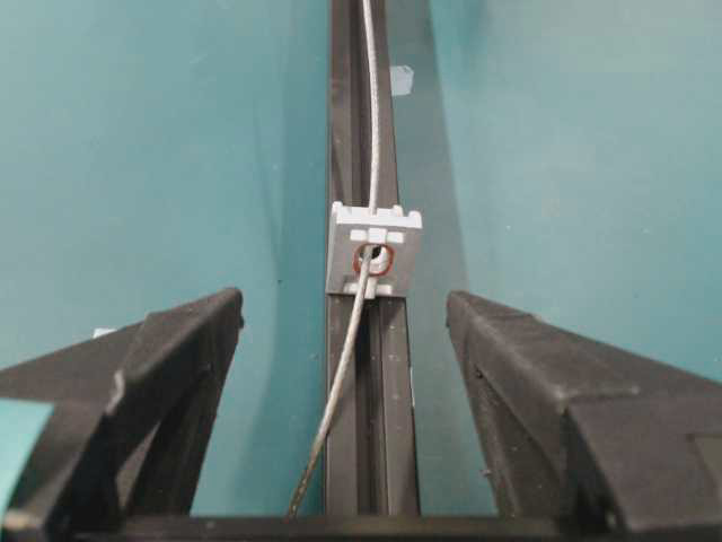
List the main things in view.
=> Cable, pale block, dark rail, two gripper fingers, teal surface
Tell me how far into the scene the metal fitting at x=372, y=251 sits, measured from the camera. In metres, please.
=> about 0.171 metres
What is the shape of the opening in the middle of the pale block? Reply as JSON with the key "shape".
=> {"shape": "round"}
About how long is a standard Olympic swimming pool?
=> 50 metres
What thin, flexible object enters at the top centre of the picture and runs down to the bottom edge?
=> A wire or cable
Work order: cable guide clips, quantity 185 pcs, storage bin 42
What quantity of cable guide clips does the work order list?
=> 185 pcs
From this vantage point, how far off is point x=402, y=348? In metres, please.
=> about 0.173 metres
